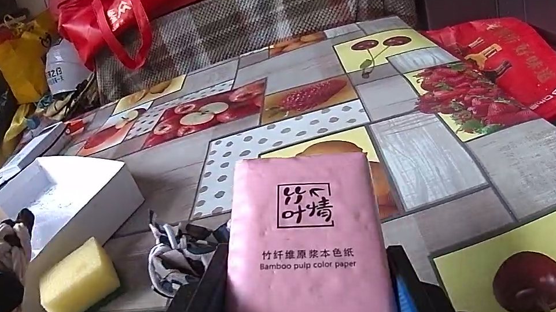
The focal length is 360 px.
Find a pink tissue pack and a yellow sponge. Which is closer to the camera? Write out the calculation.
Pink tissue pack: pixel (308, 254), depth ≈ 10.1 cm
Yellow sponge: pixel (80, 280), depth ≈ 18.9 cm
Comparison: 10.1 < 18.9
Answer: pink tissue pack
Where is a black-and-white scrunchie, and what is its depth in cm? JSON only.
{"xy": [178, 254], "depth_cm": 18.0}
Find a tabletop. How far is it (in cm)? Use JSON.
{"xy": [459, 169], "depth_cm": 22.4}
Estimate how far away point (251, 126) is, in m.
0.366
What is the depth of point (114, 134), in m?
0.485
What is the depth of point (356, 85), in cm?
37.6
